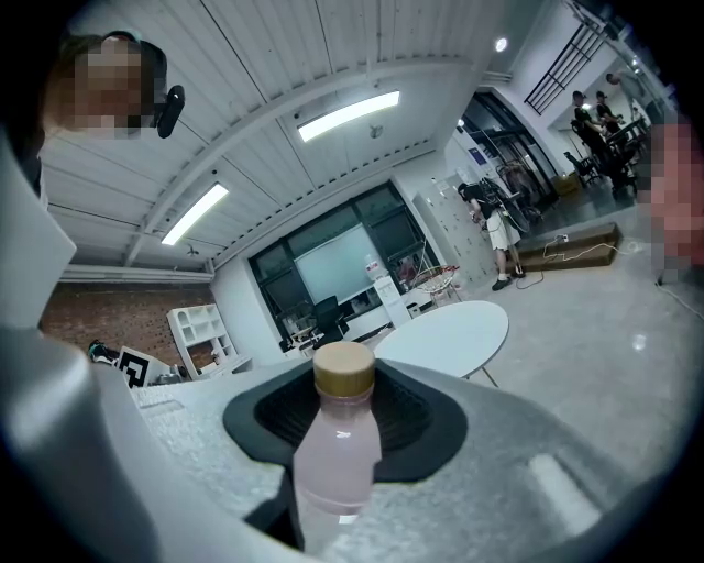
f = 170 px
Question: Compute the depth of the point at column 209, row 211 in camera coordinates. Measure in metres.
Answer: The camera is 1.97 meters from the point at column 209, row 211.

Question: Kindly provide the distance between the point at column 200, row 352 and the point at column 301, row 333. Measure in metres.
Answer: About 2.03 meters apart.

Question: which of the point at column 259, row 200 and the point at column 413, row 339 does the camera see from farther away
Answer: The more distant is the point at column 259, row 200.

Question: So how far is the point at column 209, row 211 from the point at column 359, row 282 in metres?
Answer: Around 2.84 meters.

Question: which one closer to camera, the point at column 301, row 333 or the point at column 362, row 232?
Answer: Closer: the point at column 301, row 333

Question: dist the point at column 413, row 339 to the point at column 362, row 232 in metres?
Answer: My estimate is 2.91 meters.

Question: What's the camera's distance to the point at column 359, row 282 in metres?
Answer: It's 3.26 meters away.

